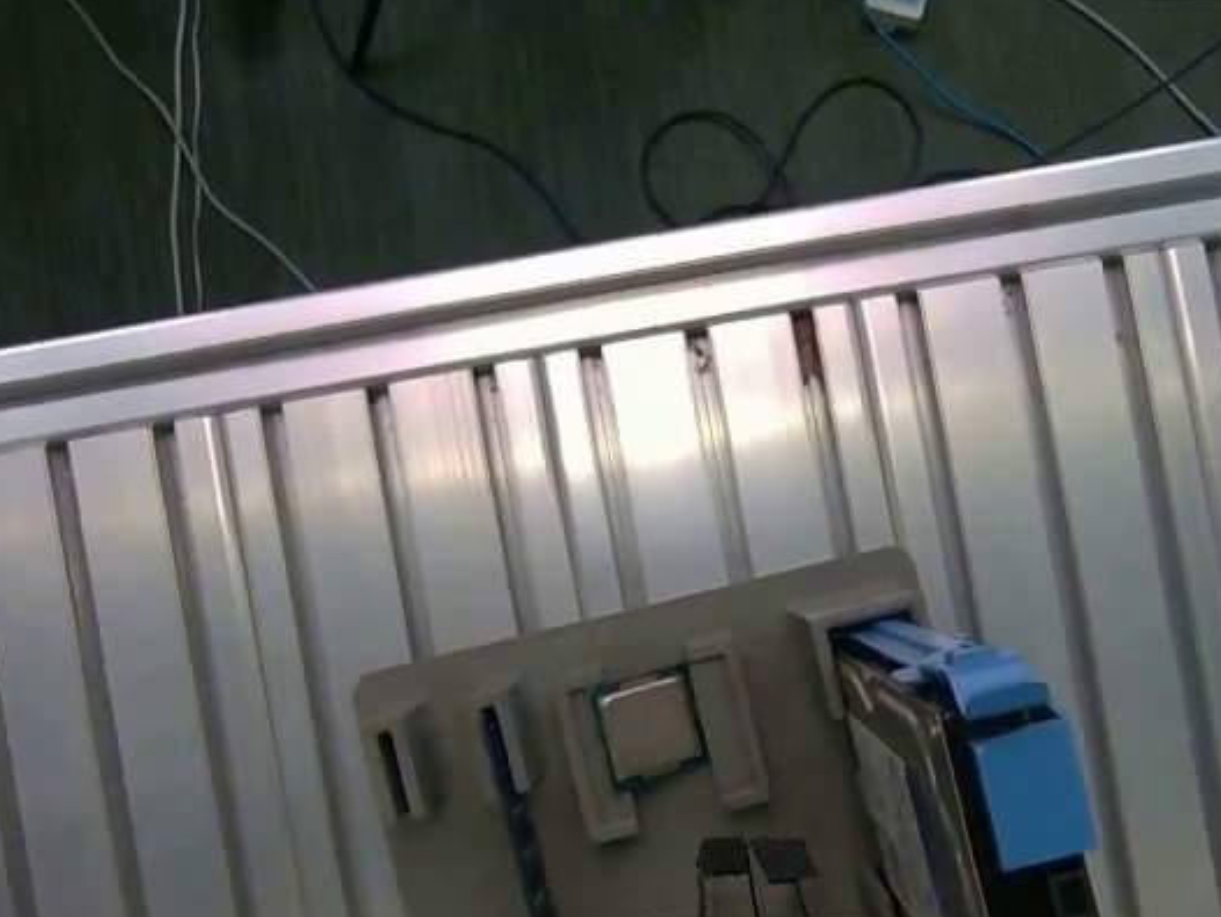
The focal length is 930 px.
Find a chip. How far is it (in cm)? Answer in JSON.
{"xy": [644, 727], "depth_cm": 32.0}
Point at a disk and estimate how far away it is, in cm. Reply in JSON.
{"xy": [938, 769], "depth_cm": 19.3}
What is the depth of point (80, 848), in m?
0.334
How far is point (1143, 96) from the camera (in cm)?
121.3
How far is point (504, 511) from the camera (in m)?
0.346
